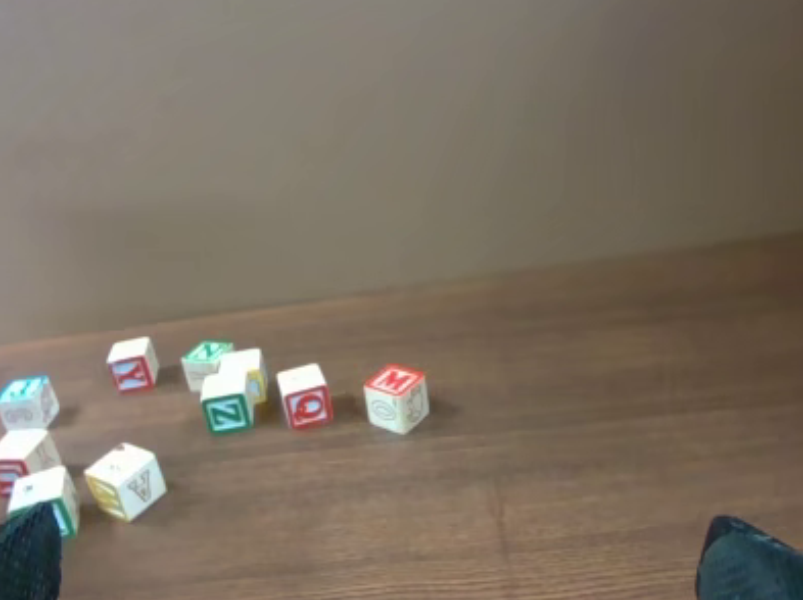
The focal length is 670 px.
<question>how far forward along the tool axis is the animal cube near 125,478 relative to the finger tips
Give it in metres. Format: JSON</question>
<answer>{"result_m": 0.232}</answer>
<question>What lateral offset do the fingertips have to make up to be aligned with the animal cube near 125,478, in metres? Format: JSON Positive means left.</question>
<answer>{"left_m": 0.148}</answer>
